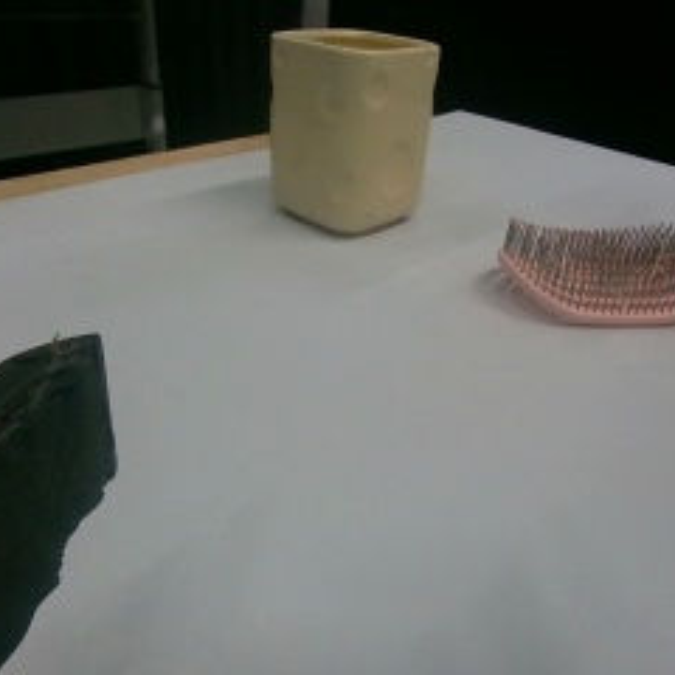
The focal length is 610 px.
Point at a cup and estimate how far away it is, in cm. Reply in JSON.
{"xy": [352, 77], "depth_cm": 33.2}
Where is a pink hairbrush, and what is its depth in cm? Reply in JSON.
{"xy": [606, 277], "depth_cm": 33.6}
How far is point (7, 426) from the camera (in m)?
0.068
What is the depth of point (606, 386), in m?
0.273
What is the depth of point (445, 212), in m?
0.441
